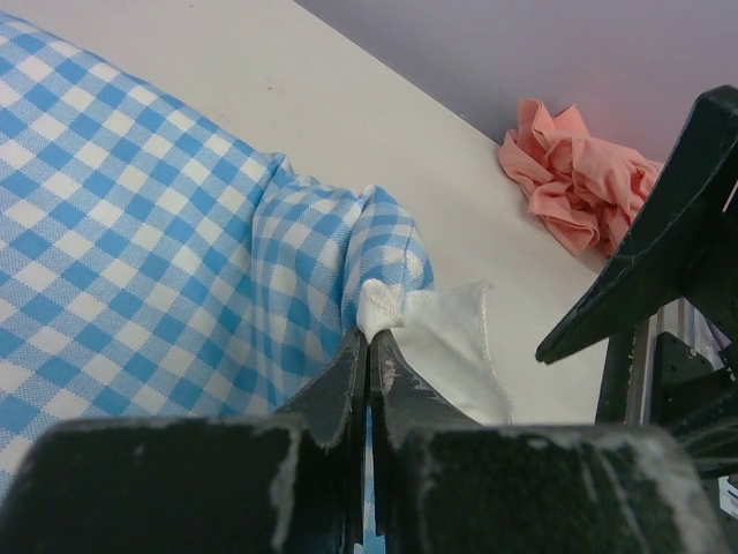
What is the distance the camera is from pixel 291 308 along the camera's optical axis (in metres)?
0.205

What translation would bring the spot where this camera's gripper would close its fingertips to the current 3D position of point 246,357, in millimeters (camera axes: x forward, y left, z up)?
(76, 63, -21)

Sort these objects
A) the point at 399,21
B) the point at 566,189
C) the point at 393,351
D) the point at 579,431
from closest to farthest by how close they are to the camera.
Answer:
the point at 579,431 < the point at 393,351 < the point at 566,189 < the point at 399,21

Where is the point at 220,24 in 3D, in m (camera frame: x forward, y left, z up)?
(0.521, 0.182, 0.294)

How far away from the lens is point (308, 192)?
0.754 feet

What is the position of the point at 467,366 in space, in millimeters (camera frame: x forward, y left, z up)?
(142, -29, -28)

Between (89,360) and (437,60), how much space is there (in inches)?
23.95

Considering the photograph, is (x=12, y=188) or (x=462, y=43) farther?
(x=462, y=43)

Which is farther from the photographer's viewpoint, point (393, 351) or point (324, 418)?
point (393, 351)

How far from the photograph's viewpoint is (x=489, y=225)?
506mm

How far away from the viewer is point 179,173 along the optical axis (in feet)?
0.733

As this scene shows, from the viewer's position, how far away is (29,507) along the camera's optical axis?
3.0cm

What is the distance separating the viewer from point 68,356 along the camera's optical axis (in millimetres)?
172

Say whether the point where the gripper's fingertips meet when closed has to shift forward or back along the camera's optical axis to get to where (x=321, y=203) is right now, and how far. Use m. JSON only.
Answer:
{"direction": "forward", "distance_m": 0.068}

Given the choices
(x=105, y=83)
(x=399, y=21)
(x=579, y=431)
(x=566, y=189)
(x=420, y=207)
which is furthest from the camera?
(x=399, y=21)

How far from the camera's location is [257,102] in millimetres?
472

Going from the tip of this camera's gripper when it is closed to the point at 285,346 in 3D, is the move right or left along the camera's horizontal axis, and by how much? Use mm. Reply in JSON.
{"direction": "left", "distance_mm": 39}

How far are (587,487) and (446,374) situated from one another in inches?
4.47

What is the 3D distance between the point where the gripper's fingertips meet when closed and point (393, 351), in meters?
0.033

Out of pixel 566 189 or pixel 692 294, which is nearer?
pixel 692 294

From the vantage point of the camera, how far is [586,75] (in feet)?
1.860

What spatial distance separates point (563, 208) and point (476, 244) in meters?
0.138

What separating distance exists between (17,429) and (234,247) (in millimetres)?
117

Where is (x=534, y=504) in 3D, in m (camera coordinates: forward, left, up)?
(0.030, -0.011, -0.015)

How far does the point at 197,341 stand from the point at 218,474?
0.639 ft

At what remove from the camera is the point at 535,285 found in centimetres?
47.9

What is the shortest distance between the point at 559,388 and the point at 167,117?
381mm
